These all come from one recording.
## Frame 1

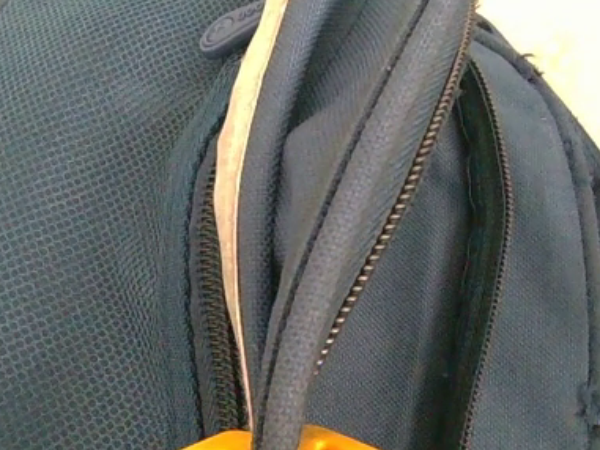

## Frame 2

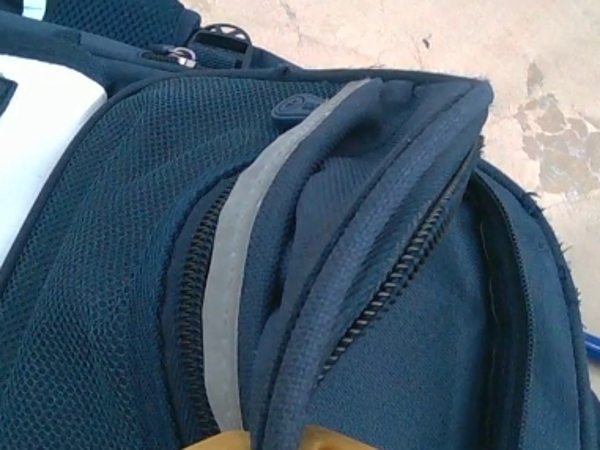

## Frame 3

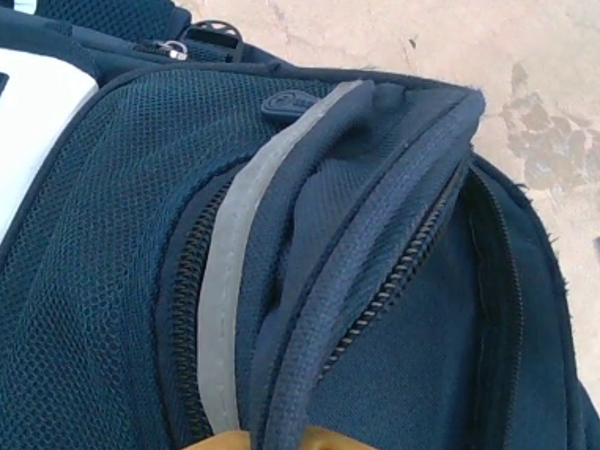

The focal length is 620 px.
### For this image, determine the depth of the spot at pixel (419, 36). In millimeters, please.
456 mm

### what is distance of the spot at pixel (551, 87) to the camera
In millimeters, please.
474 mm

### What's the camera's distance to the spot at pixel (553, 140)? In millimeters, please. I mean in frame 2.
435 mm

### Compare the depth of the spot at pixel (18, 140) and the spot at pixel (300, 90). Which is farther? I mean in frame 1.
the spot at pixel (18, 140)

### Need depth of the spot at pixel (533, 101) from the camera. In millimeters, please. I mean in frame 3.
459 mm

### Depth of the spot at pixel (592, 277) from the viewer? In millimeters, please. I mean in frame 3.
393 mm

